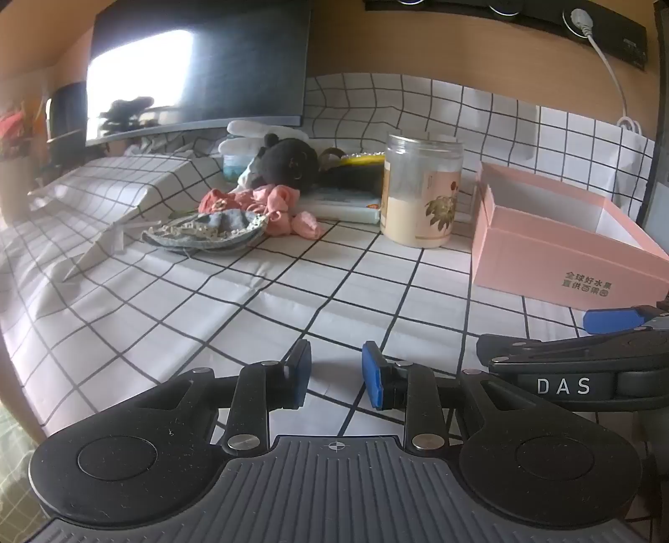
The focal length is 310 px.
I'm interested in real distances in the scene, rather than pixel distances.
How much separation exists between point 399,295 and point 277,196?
0.527 feet

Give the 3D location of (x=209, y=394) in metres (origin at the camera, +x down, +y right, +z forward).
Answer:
(0.034, -0.036, 0.082)

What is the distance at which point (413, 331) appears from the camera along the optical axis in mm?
206

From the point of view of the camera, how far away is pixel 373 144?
45.0 centimetres

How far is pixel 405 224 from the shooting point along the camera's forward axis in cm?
29.1

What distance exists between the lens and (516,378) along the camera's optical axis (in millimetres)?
120

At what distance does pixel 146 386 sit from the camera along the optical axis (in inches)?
6.25

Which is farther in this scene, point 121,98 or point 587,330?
point 121,98

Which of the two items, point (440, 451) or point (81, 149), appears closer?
point (440, 451)

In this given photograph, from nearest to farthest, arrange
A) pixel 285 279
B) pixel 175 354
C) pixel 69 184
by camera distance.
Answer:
pixel 175 354
pixel 285 279
pixel 69 184

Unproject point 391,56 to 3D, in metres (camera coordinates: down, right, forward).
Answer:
(-0.373, 0.099, 0.426)

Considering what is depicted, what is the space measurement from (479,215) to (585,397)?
22.1 centimetres

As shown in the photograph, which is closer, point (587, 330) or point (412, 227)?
point (587, 330)

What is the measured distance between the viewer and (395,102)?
1.484ft

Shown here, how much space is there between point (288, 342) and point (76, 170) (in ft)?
2.456

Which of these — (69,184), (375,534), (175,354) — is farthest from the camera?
(69,184)

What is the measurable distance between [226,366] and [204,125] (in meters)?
0.470

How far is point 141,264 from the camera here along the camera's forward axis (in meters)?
0.272

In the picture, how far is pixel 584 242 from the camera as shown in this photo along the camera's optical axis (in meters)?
0.189

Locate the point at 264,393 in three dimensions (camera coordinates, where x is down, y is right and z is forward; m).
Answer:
(0.032, -0.019, 0.081)

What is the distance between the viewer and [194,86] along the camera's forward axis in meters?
0.450

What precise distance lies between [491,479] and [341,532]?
0.030 metres

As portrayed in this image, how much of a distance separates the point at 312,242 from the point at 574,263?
0.244 metres
